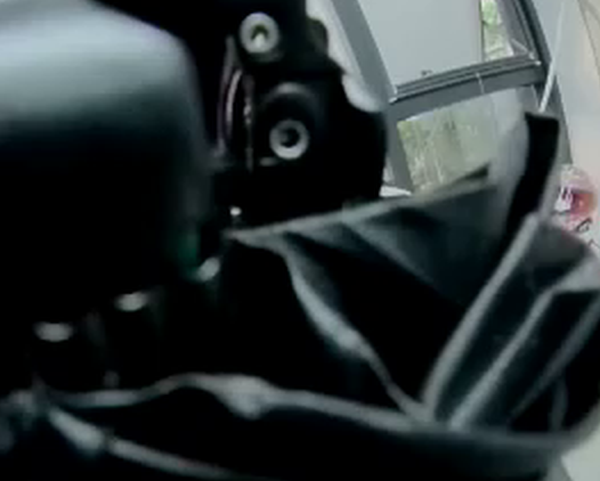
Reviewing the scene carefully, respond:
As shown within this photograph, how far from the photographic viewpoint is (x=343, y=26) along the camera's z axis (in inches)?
55.65

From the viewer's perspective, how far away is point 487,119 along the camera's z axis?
5.625 ft

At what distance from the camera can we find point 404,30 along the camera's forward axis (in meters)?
1.519

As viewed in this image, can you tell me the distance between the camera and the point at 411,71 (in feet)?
5.161
